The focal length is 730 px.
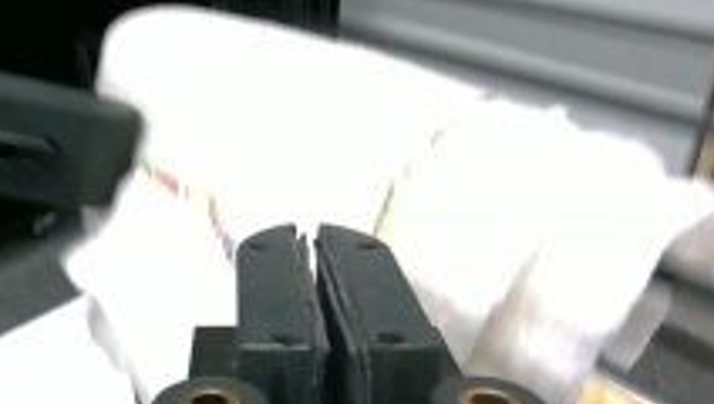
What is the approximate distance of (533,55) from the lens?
1.49 m

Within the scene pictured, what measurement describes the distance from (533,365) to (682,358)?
4.645 ft

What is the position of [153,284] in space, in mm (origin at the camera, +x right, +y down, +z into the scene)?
(-47, 19, 164)

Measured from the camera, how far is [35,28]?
4.203 feet

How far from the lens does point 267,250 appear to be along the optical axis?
0.10 metres

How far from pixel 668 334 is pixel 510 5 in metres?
0.69

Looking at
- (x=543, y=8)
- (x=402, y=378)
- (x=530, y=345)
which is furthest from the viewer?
(x=543, y=8)

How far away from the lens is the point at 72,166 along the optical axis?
16.2cm

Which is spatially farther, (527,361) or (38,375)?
(38,375)

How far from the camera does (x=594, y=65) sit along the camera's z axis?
4.655ft

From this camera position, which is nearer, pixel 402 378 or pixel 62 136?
pixel 402 378

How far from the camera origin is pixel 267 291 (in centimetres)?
8.8

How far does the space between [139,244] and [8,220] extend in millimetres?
1548

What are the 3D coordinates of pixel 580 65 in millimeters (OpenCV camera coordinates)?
(403, -249, 1438)

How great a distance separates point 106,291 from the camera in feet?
0.55

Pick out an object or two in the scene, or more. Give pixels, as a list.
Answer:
- towel (291,122)

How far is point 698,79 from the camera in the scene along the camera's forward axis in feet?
4.31

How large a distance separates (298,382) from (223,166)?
0.307 feet
